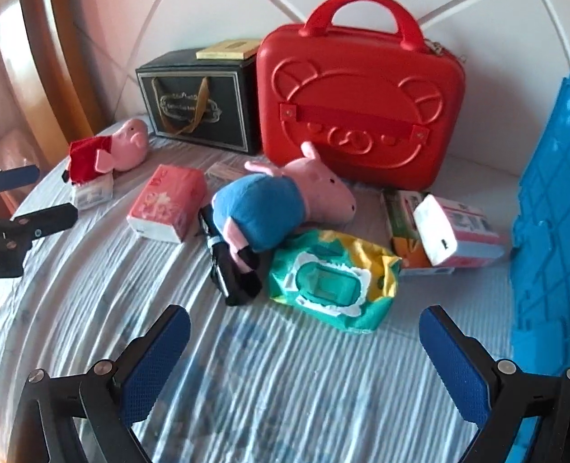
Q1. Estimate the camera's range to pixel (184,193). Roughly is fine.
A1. 15 in

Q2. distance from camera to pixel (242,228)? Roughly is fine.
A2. 12 in

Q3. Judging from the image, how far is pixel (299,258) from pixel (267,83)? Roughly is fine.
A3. 9 in

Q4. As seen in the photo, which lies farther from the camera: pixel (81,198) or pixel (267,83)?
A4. Pixel (81,198)

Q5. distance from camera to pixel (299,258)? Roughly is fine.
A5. 12 in

